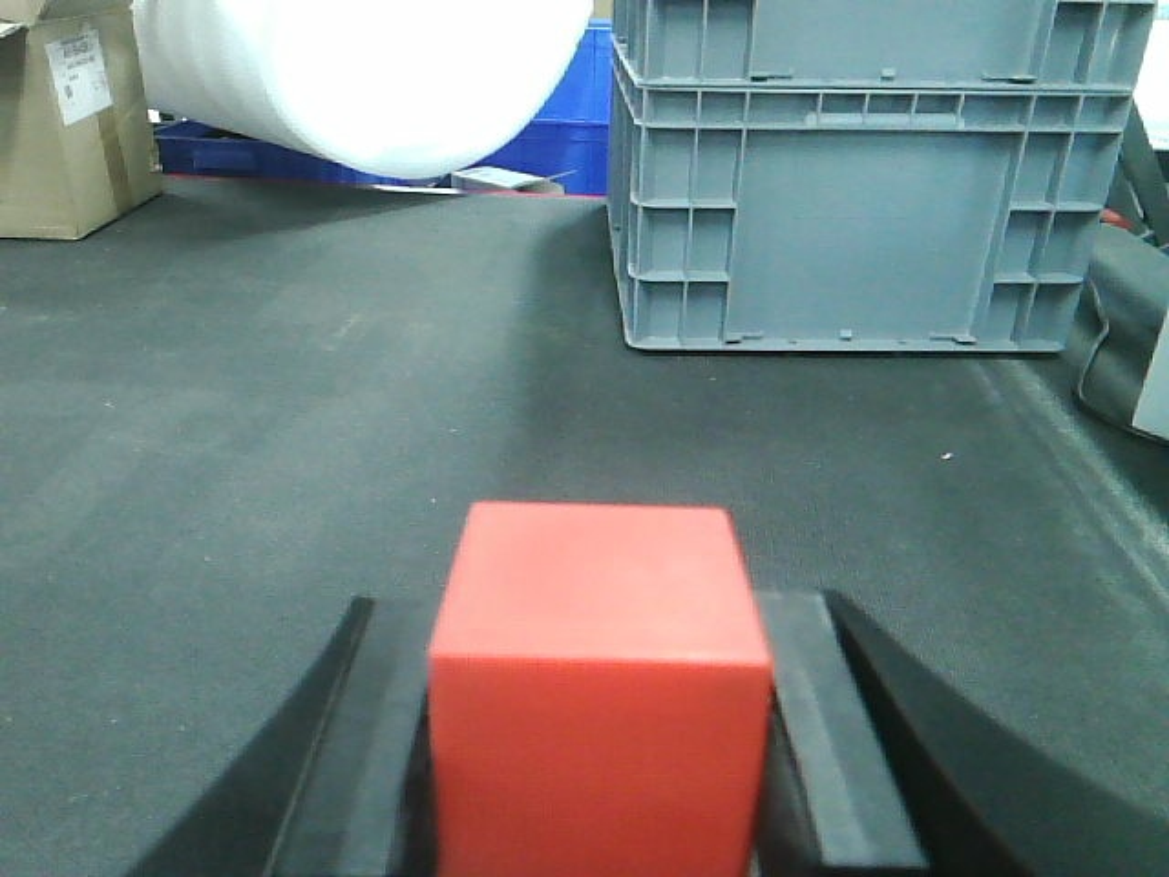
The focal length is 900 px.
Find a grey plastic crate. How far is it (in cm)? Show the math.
Pixel: (859, 174)
Opposite edges: (852, 350), (872, 91)
Apparent size = √((872 - 852)² + (350 - 91)²) = 260 px
Physical size ≈ 22.0 cm
Distance from the camera = focal length × physical size / apparent size = 900 × 22.0 / 260 = 76.2 cm
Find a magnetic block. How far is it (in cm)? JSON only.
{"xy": [598, 695], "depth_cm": 8.8}
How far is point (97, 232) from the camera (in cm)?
114.6
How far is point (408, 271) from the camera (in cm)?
102.9
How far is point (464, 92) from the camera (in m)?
1.258
